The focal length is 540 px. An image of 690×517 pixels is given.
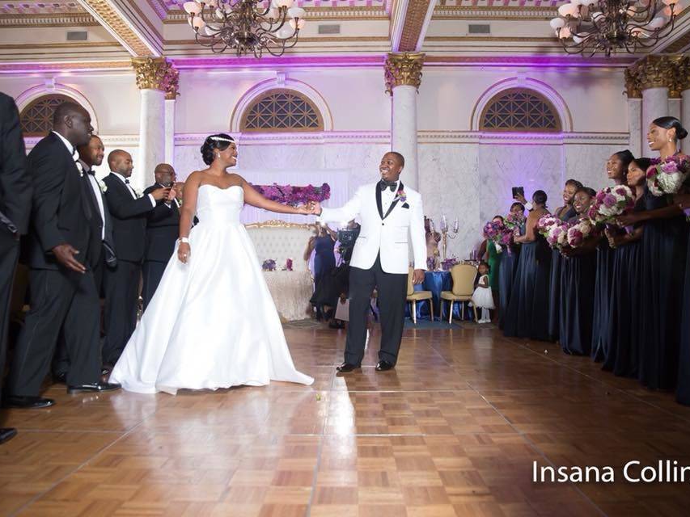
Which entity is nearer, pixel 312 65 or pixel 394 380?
pixel 394 380

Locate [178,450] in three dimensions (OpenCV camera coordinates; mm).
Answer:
(-773, 892, 2491)

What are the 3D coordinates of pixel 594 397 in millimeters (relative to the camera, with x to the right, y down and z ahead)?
(1654, 927, 3541)

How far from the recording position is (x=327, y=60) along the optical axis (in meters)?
11.8

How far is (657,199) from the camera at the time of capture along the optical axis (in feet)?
12.7

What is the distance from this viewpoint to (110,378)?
3877 millimetres

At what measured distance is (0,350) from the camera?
8.45ft

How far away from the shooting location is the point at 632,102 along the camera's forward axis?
1189cm

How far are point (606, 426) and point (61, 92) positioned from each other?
43.2 feet

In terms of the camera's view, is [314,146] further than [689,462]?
Yes

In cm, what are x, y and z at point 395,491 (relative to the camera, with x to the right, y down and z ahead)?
(19, 88, 203)

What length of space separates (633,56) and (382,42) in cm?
550

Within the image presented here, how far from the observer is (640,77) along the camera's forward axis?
1167cm

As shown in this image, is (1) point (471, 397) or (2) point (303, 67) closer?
(1) point (471, 397)

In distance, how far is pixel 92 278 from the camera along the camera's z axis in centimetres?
378

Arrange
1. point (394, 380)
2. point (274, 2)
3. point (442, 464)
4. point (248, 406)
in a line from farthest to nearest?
point (274, 2)
point (394, 380)
point (248, 406)
point (442, 464)

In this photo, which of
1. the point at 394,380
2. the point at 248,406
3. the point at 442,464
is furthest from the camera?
the point at 394,380

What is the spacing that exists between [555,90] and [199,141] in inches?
318

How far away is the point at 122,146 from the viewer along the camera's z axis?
12058 millimetres

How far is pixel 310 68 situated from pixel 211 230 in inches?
356

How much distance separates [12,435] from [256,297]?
5.59 ft

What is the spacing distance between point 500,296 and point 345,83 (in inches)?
256

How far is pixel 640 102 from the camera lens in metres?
11.9
